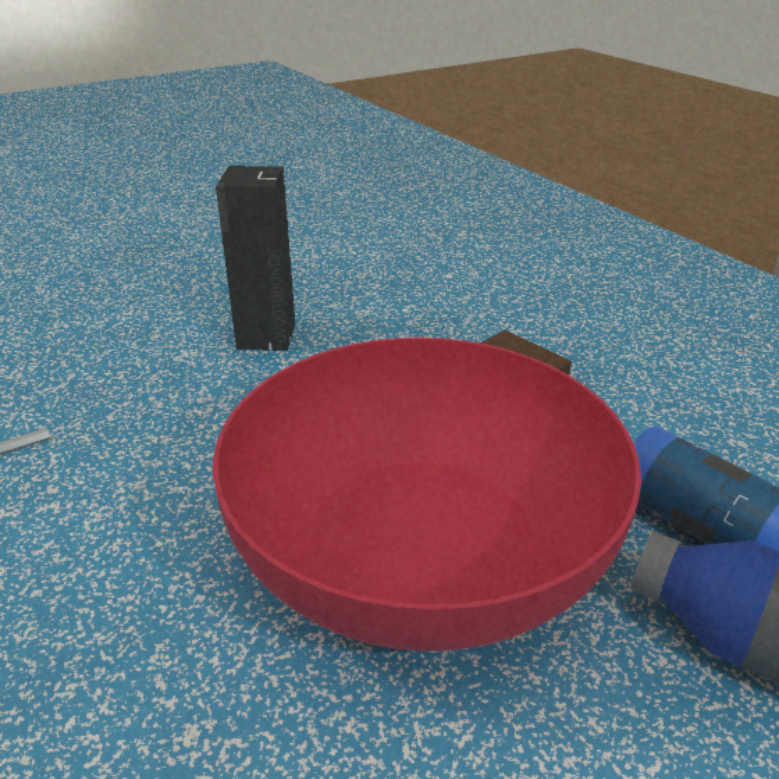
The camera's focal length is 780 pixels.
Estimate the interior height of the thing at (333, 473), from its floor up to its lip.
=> 0.064 m
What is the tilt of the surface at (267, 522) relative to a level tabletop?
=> 42 deg
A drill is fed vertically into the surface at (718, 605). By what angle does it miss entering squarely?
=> 63 deg
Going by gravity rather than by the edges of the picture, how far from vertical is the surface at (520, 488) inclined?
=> 57 deg
